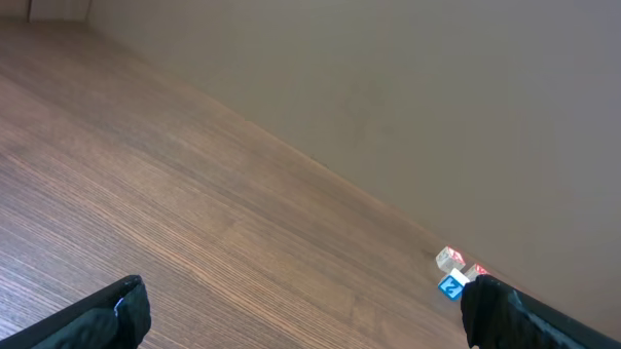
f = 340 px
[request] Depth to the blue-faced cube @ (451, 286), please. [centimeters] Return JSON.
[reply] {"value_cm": 48.3}
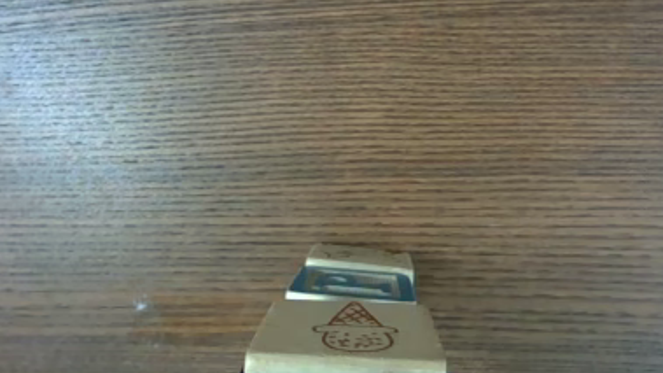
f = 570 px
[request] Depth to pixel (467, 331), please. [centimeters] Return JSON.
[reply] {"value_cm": 18.5}
